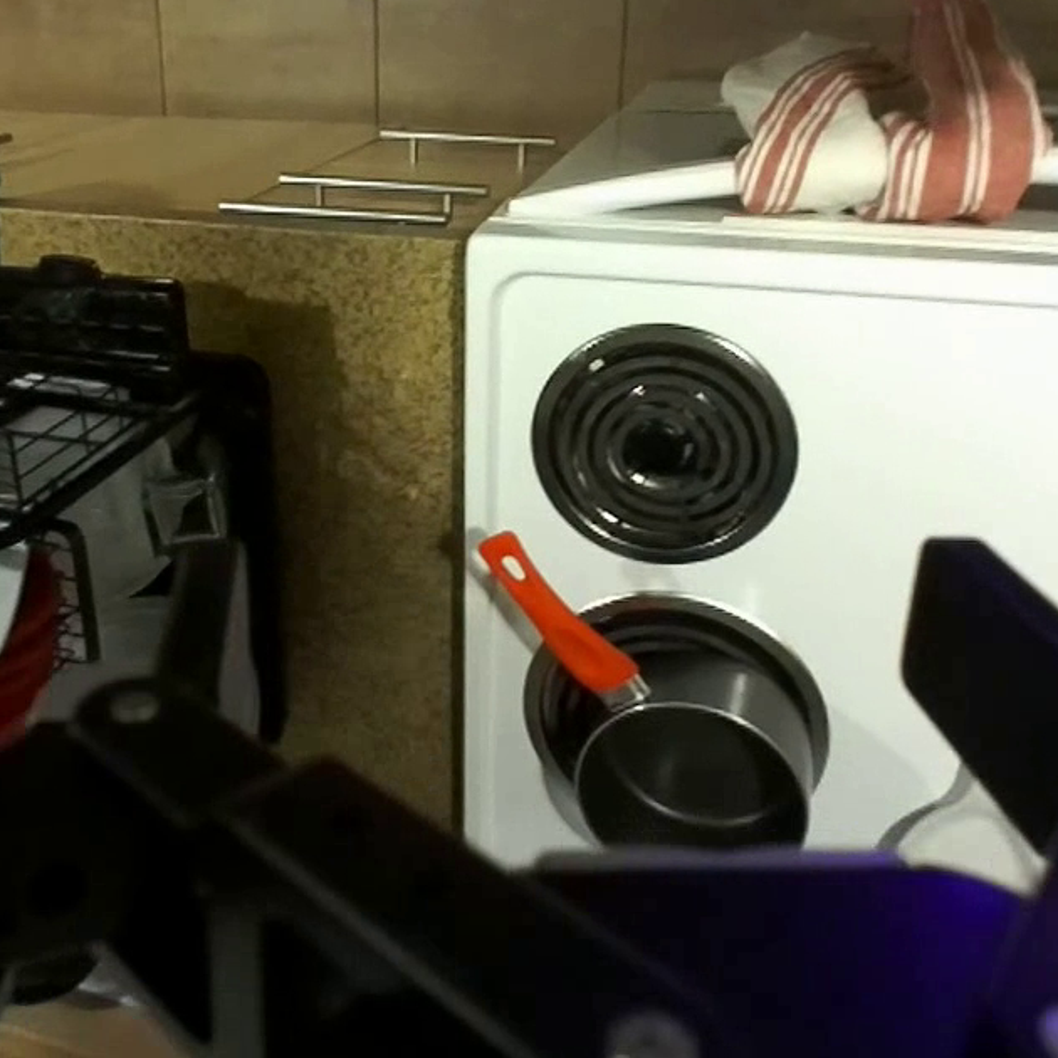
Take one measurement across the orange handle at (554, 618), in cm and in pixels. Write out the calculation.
True span ≈ 15.7 cm
Edge pixels: (482, 541), (626, 695)
Span in pixels = √((626 − 482)² + (695 − 541)²) = 211 px
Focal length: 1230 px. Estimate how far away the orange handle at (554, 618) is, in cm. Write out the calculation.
Distance = focal length × true span ÷ span in pixels = 1230 × 15.7 ÷ 211 = 91.5 cm
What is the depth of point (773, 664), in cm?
92.1
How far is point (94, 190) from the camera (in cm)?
116.2
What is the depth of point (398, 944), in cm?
7.9
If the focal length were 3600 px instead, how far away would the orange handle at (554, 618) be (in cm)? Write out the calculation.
Distance = focal length × true span ÷ span in pixels = 3600 × 15.7 ÷ 211 = 267.9 cm
